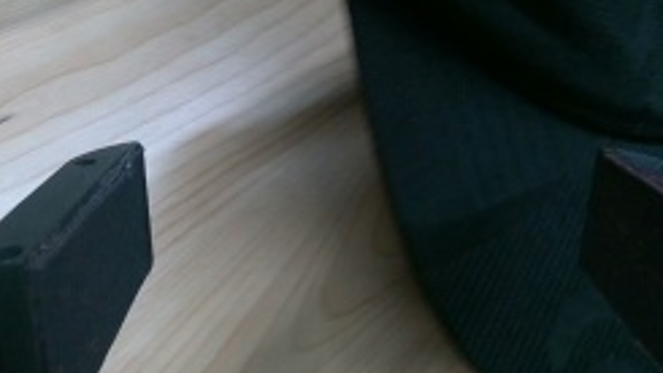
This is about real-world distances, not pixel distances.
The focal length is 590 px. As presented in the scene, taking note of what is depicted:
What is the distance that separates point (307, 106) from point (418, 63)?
5.9 cm

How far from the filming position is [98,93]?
0.620 ft

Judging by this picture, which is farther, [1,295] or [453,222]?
[453,222]

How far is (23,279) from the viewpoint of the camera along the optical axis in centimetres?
6.1

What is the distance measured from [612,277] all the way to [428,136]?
9.3cm

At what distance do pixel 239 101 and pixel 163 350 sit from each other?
9.3 cm

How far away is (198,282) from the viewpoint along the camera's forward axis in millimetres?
169

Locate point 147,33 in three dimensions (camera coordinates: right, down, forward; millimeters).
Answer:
(-68, -56, 210)

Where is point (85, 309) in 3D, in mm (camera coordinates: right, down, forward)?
(-31, 15, 73)

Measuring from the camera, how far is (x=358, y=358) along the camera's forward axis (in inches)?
6.94

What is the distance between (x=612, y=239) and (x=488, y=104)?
3.75 inches

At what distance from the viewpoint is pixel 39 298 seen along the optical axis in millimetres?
62

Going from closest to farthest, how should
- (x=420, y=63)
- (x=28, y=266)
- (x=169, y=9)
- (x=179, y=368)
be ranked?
1. (x=28, y=266)
2. (x=179, y=368)
3. (x=420, y=63)
4. (x=169, y=9)

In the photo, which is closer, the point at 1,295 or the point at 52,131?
the point at 1,295

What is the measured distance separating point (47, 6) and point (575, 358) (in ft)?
0.686

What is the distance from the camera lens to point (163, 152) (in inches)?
7.35

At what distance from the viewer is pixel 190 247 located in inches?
6.83

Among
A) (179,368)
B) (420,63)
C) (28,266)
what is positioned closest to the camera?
(28,266)

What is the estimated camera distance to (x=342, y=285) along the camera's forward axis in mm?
187

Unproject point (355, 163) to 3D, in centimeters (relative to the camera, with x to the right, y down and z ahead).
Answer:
(0.9, -0.9, 21.7)

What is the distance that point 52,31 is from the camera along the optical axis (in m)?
0.194

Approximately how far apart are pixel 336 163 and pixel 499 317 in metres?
0.075
